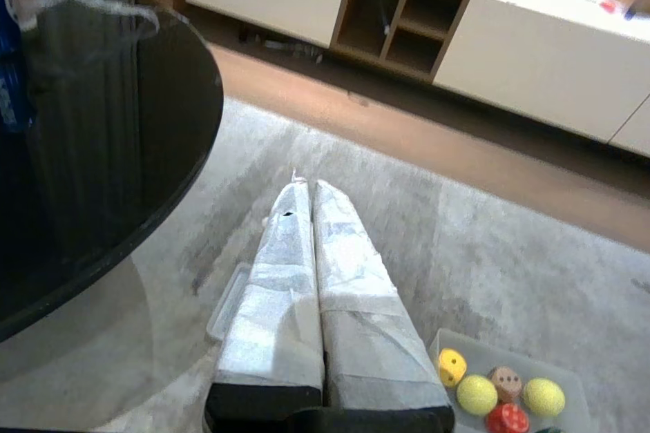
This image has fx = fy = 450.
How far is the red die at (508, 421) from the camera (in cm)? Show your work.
Actual span ≈ 6.9 cm
Edge pixels: (489, 432), (524, 412)
Apparent span = √((524 - 489)² + (432 - 412)²) = 40 px
Depth = focal length · actual span / apparent span = 450 · 6.9 / 40 = 77.6 cm
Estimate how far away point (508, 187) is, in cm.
135.5
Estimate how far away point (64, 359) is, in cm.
75.3
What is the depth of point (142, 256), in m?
0.931
